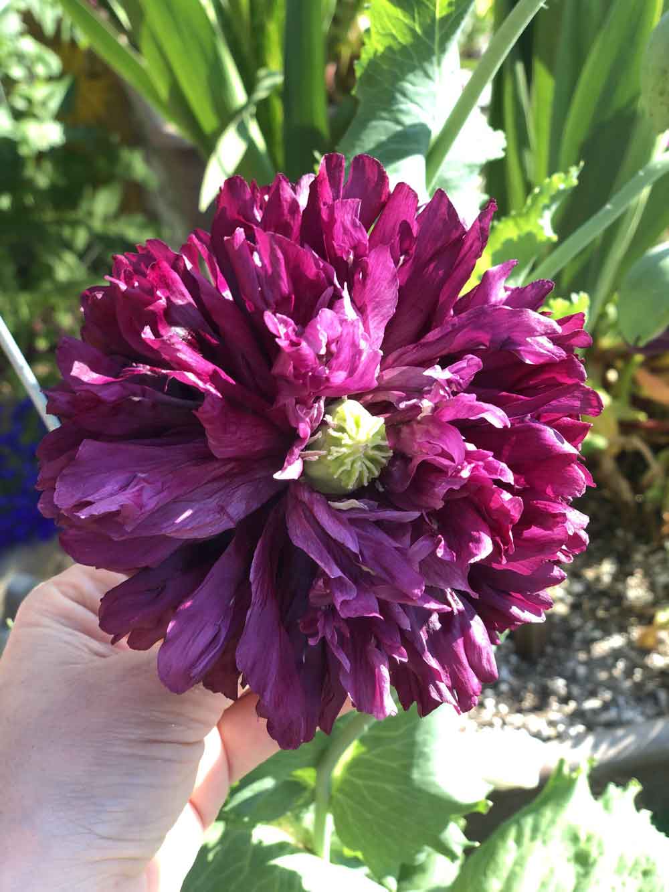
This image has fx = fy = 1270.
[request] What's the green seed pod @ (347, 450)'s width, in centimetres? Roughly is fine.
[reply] About 2 centimetres
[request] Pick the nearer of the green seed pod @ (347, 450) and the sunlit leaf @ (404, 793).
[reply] The green seed pod
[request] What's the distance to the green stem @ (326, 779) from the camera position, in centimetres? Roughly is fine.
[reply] About 34 centimetres
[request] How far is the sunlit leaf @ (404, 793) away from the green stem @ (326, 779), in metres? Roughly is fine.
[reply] About 0.02 metres
